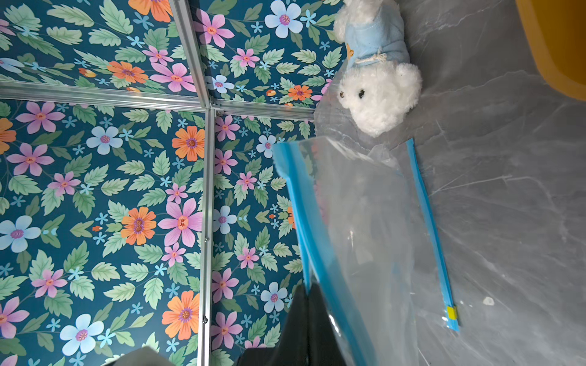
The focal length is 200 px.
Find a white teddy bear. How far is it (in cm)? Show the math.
Position in the image: (381, 80)
Edge pixels: (346, 69), (414, 65)
Apparent span = √((414 - 346)² + (69 - 65)²) = 68 px
Real span ≈ 10.1 cm
Depth = focal length × real span / apparent span = 200 × 10.1 / 68 = 29.7 cm
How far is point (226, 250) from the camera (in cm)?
68.8
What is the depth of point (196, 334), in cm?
61.6
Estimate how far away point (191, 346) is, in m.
0.608
